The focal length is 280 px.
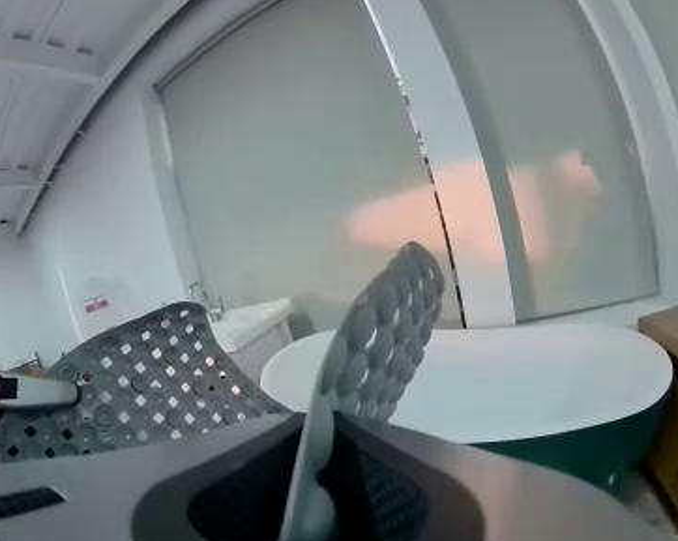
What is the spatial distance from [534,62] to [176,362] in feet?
5.336

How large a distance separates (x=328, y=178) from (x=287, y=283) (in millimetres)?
617

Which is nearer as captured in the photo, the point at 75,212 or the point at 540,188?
the point at 540,188

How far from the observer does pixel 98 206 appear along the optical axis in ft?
6.300

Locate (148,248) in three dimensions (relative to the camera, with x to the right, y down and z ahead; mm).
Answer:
(-1328, -162, 1738)

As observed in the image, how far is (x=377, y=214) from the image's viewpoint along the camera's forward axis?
4.371 ft

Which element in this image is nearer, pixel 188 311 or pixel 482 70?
pixel 188 311

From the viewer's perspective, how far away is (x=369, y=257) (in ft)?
4.536

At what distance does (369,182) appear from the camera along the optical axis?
51.82 inches

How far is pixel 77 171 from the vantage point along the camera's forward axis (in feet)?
6.529

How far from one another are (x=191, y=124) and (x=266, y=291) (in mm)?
1224

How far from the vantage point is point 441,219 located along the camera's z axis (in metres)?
1.237

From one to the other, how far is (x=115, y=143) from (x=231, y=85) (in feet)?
3.646

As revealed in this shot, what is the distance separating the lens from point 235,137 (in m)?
1.520

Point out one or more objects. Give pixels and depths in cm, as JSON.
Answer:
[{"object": "tub", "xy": [512, 371], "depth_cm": 95.4}]

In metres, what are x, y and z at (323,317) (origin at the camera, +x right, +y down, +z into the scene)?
(-0.086, 0.257, 1.529)

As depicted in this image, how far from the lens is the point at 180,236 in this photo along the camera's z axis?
67.25 inches

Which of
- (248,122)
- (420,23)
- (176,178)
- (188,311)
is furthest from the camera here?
(176,178)
